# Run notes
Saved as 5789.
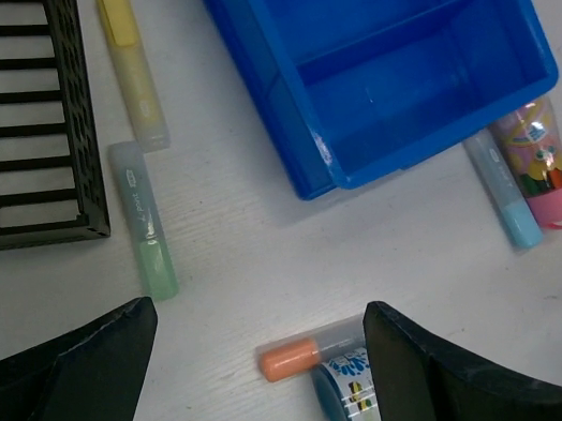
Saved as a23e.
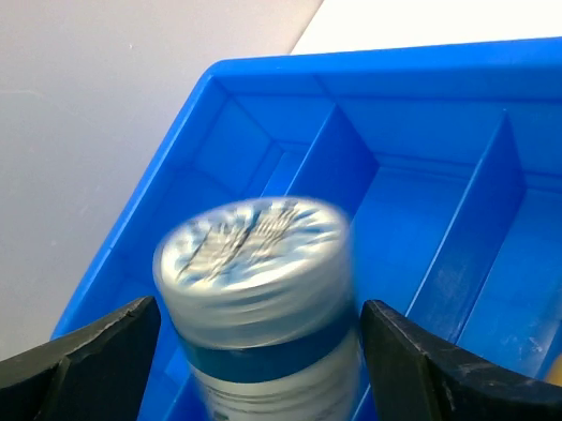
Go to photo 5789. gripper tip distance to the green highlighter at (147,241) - 7.0 inches
